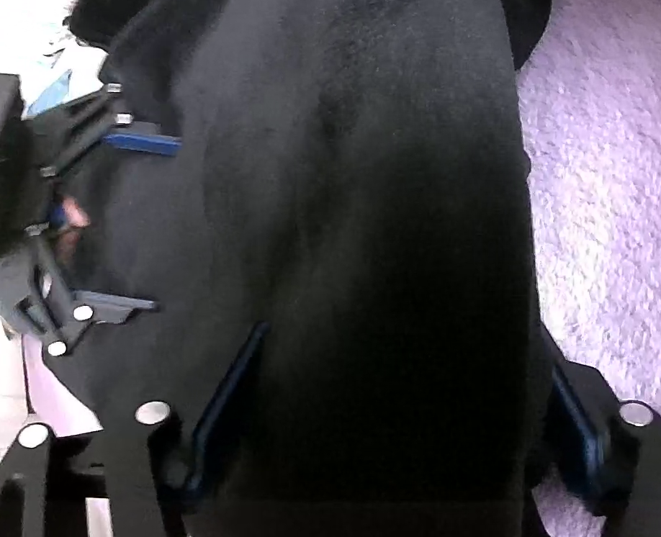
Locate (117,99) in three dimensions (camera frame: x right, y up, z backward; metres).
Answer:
(-0.143, 0.105, -0.255)

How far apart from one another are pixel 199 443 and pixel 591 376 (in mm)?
78

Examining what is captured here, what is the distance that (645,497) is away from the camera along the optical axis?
0.050 m

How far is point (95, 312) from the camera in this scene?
0.218 metres

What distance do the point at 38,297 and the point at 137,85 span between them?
14.1cm

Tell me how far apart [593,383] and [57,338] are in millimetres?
239

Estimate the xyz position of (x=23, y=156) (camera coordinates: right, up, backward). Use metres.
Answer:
(-0.187, 0.059, -0.216)

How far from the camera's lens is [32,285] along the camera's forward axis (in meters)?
0.209

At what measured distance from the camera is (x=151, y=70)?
23.9cm

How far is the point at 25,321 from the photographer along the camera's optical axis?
0.679ft

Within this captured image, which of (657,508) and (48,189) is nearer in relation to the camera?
(657,508)

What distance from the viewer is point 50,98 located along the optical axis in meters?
0.892

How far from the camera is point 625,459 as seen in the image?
0.060 metres

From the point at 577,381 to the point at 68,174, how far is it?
27.7 centimetres

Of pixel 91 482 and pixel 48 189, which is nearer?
pixel 91 482

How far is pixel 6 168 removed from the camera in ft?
0.645

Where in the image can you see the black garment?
(374, 93)
